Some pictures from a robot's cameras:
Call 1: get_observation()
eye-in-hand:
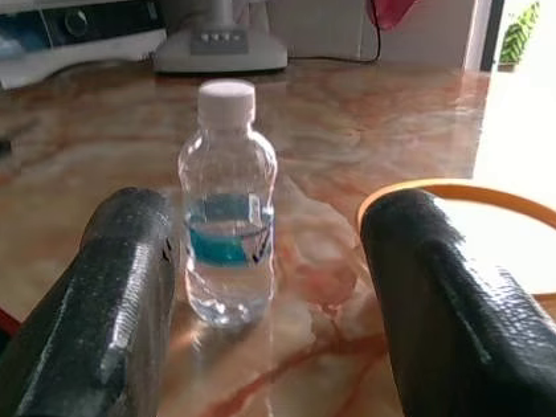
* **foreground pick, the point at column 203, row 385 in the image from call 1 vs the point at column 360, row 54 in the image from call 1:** the point at column 203, row 385 in the image from call 1
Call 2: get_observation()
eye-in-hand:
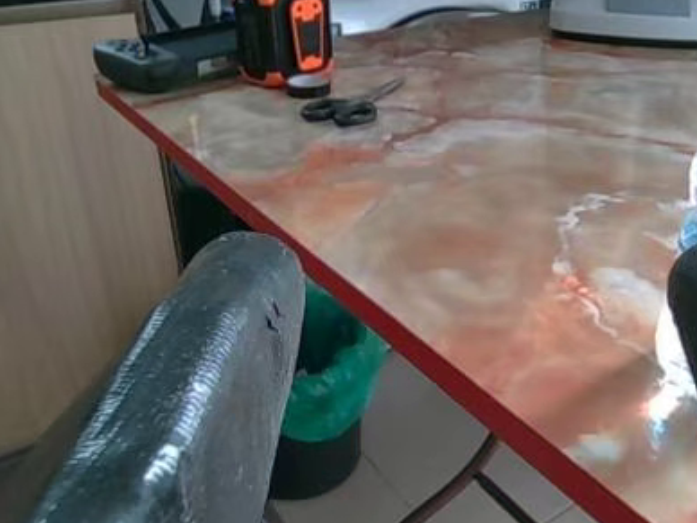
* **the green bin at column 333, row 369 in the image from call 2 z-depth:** 1.03 m
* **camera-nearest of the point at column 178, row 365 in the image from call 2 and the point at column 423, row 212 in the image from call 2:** the point at column 178, row 365 in the image from call 2
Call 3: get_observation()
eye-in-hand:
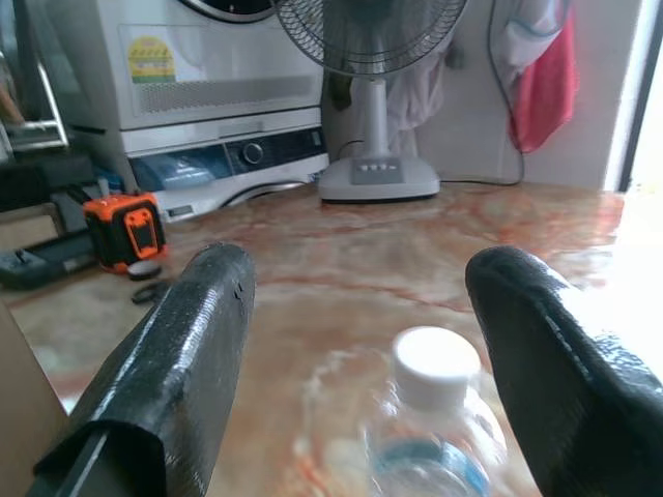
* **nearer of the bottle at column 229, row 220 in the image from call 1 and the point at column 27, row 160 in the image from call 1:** the bottle at column 229, row 220 in the image from call 1
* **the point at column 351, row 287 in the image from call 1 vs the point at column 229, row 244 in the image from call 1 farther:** the point at column 351, row 287 in the image from call 1
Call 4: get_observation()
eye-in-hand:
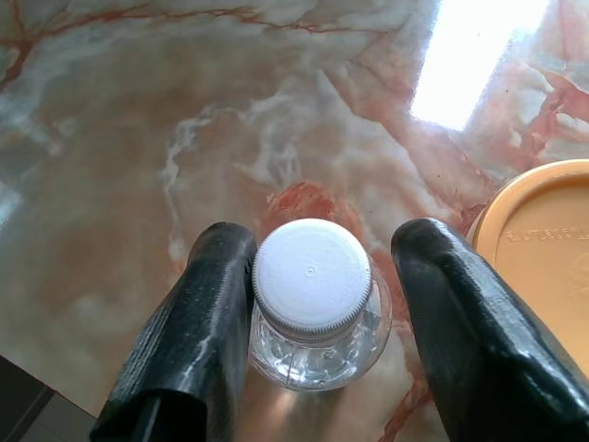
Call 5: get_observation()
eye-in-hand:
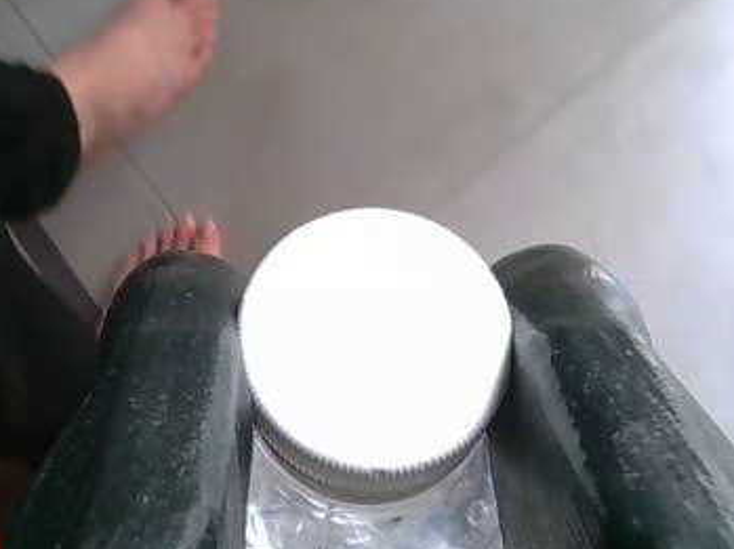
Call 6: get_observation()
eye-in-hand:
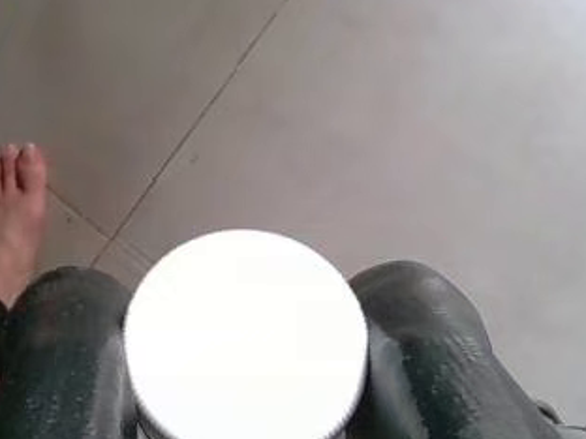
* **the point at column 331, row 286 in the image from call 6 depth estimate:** 0.09 m
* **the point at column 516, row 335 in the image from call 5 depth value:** 0.08 m
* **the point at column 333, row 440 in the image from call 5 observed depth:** 0.08 m
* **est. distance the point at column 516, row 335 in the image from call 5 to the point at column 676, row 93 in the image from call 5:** 0.67 m
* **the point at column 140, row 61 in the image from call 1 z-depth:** 0.96 m
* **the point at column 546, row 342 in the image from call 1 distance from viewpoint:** 0.07 m
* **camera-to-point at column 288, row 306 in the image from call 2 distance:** 0.10 m
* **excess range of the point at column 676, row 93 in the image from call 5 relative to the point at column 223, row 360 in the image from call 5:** 0.62 m
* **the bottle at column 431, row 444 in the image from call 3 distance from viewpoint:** 0.15 m
